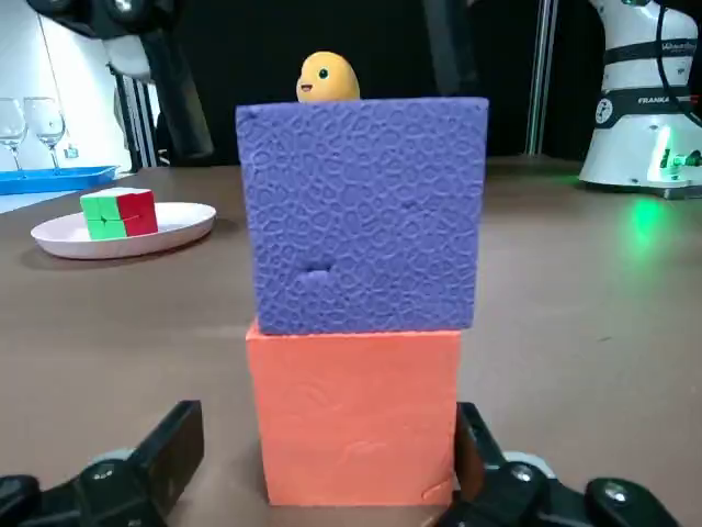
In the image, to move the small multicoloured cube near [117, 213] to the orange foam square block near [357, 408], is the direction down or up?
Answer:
down
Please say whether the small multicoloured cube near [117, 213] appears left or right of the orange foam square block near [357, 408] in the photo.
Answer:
left
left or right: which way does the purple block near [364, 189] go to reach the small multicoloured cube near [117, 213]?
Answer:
left
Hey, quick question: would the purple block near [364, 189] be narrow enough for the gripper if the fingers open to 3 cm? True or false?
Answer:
false
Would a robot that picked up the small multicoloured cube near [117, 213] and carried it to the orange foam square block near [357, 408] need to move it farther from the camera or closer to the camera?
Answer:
closer
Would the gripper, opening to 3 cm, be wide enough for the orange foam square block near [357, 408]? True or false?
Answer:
false
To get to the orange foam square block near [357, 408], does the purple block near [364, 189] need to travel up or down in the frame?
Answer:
down
